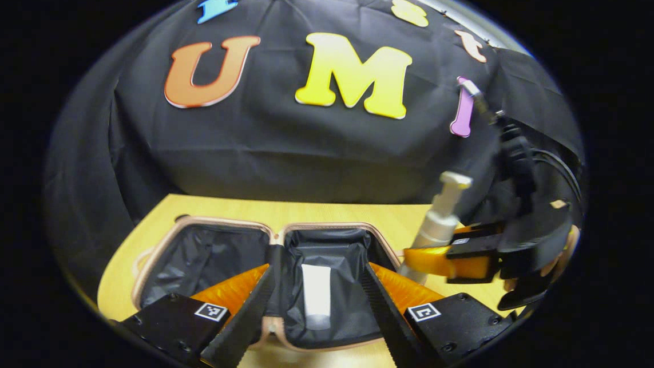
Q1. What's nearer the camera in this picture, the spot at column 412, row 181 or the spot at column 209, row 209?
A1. the spot at column 209, row 209

